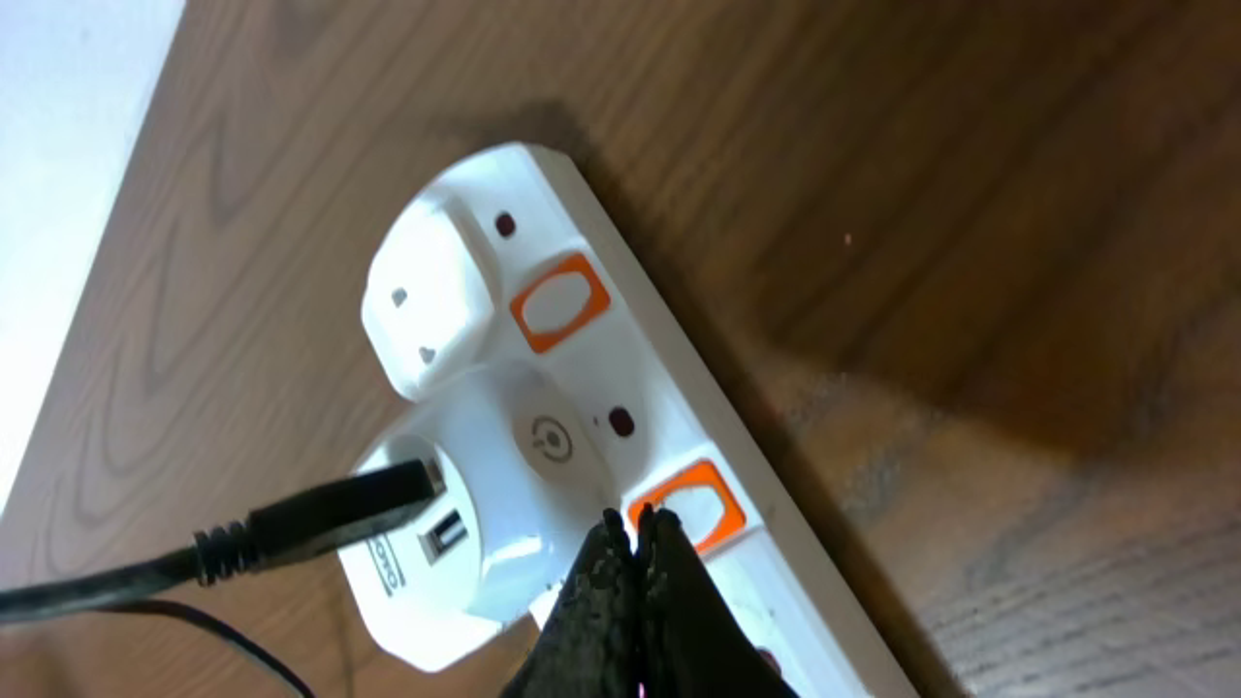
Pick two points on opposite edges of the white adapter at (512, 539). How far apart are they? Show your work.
True size ≈ 9.2 cm
Edges: (371, 631), (726, 402)
Size in the image = sqrt((726 - 371)^2 + (631 - 402)^2) = 422 px
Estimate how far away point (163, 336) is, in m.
0.335
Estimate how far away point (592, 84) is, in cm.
16.2
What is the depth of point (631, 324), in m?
0.137
